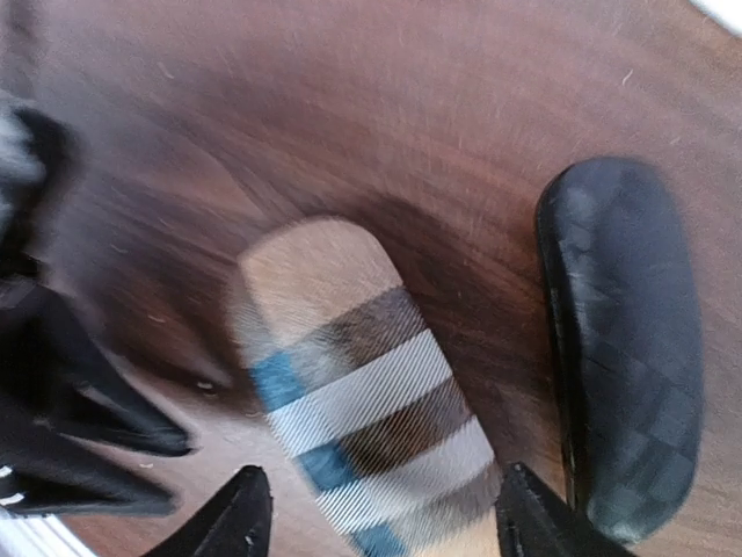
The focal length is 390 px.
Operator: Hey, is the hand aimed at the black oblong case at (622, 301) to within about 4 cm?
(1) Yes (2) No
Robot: 2
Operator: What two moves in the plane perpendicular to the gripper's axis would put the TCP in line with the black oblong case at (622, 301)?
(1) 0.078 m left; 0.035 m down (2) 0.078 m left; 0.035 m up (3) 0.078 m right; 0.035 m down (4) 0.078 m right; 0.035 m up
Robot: 4
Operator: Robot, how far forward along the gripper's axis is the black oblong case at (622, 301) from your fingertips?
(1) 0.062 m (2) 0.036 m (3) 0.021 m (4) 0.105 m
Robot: 2
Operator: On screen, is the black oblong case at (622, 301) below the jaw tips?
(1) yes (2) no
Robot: 2
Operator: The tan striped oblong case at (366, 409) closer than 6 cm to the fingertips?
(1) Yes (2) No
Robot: 1
